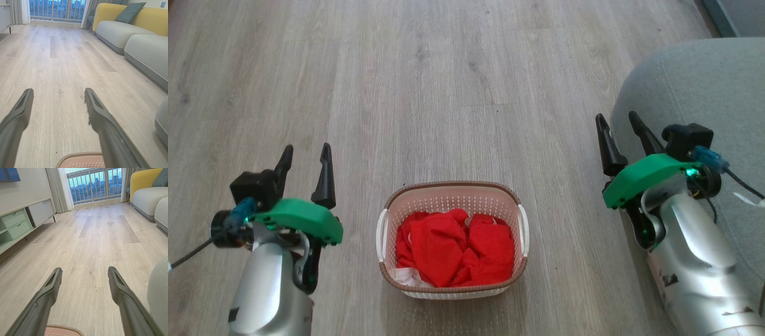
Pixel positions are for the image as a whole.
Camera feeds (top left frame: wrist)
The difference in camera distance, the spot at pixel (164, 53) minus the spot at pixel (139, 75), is -0.8 feet.
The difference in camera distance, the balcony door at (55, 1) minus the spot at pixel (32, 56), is 6.2 feet.
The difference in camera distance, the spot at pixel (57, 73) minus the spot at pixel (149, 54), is -0.6 feet.
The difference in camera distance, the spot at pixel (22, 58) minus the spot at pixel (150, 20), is -2.6 feet.
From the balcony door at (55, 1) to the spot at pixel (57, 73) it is 10.2 feet.
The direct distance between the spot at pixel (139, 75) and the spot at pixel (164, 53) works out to 1.1 feet.
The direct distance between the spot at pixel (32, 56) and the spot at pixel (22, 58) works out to 0.4 feet.
